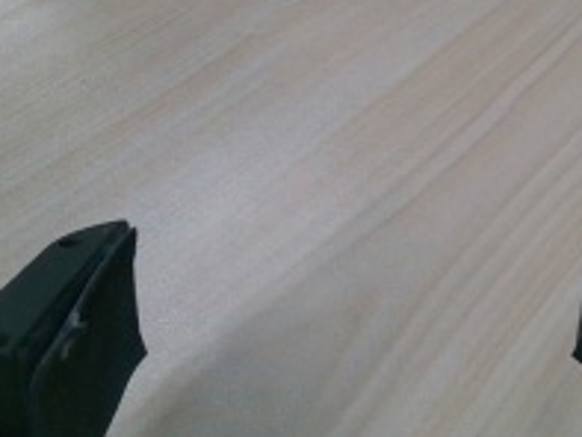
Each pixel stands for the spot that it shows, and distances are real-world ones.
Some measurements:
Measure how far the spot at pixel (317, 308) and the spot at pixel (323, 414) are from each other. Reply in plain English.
From the spot at pixel (317, 308) to the spot at pixel (323, 414) it is 0.9 inches.
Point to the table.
(338, 87)
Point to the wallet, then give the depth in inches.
I can't see the wallet here.
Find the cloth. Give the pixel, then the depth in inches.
I'd need a view that shows the cloth, and this one doesn't.
